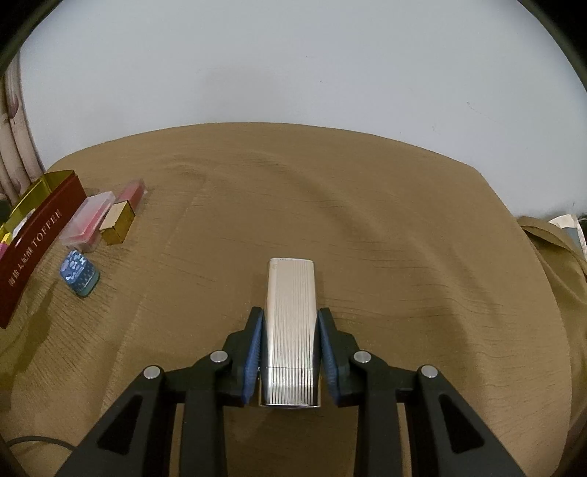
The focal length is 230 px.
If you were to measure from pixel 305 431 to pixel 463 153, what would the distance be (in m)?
0.477

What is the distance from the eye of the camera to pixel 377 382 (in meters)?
0.061

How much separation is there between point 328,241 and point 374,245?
0.106 ft

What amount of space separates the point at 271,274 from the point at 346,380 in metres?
0.069

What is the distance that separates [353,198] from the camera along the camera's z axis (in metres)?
0.181

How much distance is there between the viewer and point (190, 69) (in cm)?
28.6

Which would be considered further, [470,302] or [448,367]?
[470,302]

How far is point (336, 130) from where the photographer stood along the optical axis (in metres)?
0.293

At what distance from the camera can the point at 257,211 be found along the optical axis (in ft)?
0.549

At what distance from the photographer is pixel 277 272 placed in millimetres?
121

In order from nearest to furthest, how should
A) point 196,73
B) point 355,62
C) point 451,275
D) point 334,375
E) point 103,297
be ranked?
point 334,375, point 103,297, point 451,275, point 355,62, point 196,73

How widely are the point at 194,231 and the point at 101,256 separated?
0.087 meters

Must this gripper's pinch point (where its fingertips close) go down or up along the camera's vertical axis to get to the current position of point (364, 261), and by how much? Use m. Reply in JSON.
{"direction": "up", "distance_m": 0.029}

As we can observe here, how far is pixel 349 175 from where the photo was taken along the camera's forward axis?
207mm

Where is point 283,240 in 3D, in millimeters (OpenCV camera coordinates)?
(-6, -6, 149)

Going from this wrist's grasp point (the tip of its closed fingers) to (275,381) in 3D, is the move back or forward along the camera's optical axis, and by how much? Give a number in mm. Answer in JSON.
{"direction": "back", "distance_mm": 45}

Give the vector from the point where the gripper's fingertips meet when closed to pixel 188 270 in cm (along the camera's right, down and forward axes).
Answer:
(-6.6, -2.3, 0.1)

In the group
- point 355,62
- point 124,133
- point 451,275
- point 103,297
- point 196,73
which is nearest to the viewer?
point 103,297

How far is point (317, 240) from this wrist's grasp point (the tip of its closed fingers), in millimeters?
49

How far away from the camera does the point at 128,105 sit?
0.332 m

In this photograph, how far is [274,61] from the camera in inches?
10.74

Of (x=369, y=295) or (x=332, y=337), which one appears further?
(x=369, y=295)

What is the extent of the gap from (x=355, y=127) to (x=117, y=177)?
375 millimetres

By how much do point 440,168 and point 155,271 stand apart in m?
0.340

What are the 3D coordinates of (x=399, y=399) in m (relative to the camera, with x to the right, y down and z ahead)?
(0.038, 0.054, 0.061)

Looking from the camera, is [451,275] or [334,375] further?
[451,275]

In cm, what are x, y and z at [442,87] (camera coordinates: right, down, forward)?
(25.1, -27.0, 23.8)
